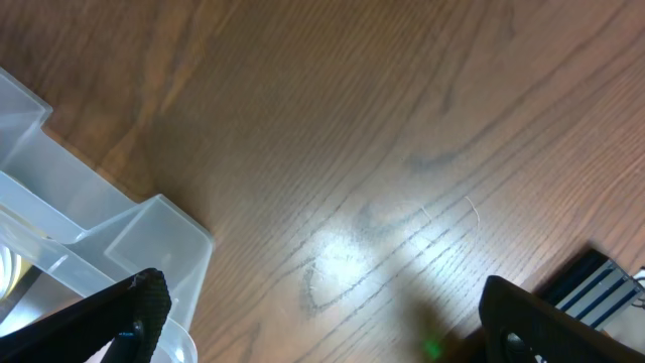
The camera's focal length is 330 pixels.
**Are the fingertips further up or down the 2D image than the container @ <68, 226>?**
down

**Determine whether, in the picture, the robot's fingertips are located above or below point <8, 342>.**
above

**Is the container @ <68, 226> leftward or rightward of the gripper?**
left

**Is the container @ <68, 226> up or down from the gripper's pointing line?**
down

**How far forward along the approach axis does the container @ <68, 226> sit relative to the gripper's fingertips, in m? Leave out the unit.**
0.08

